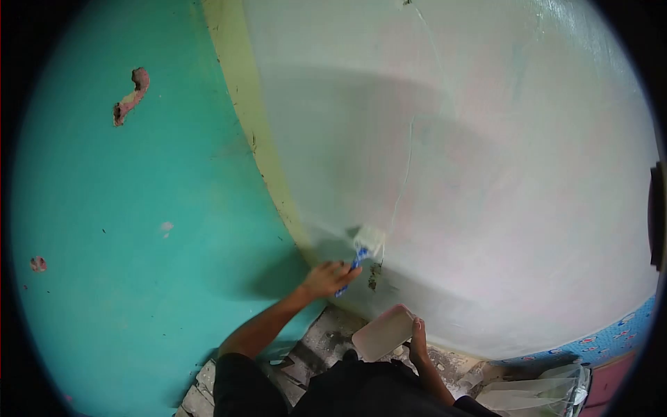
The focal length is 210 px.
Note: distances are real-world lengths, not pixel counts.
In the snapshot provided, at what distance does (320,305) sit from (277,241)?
37.68 inches

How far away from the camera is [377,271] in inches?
26.93

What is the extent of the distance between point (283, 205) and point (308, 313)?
3.293 feet

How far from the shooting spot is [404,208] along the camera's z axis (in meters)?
0.40

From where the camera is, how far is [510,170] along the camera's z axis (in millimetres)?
222

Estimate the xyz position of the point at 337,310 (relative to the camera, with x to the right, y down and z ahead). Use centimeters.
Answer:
(-0.7, 72.3, 153.1)

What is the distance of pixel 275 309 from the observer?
0.46 meters

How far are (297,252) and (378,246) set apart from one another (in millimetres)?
522

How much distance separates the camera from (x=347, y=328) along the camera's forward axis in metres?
1.46

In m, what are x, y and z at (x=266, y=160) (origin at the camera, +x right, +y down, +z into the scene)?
(-0.190, -0.147, 0.525)

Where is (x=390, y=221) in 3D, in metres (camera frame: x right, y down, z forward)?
(0.112, 0.011, 0.452)

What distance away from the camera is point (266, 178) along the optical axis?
59.7cm

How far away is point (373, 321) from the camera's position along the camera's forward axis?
55.6 cm

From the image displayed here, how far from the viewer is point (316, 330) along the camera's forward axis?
57.44 inches

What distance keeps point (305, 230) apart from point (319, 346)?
3.729 ft

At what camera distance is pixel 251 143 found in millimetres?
474

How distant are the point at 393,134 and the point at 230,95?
0.37m
